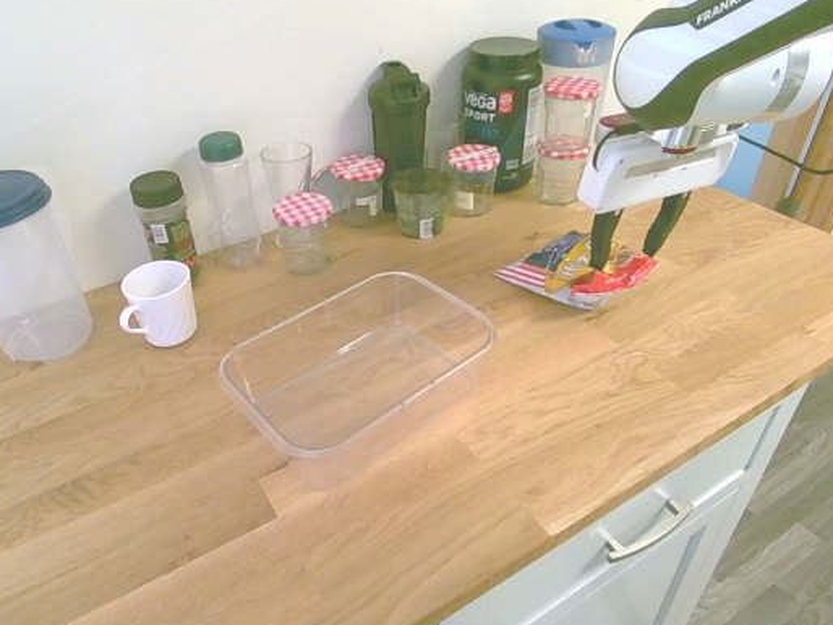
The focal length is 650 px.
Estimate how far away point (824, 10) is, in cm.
40.8
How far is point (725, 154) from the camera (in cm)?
73.9
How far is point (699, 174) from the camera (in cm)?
74.1
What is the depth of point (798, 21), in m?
0.423
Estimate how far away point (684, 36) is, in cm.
50.4
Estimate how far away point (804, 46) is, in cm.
52.7
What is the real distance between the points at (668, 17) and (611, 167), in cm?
17.6
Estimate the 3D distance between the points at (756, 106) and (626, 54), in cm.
11.6
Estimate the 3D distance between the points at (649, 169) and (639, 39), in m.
0.193
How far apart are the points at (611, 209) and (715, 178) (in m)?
0.147
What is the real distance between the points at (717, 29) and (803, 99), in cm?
13.6
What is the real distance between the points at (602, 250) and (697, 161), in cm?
13.9
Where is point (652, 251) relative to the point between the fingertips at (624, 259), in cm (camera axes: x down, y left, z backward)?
-1.1, -3.8, -0.7
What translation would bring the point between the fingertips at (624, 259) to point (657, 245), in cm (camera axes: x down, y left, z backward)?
-1.8, -3.9, 0.2
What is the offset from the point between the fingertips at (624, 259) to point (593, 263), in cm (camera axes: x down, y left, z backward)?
0.5, 4.6, 1.9
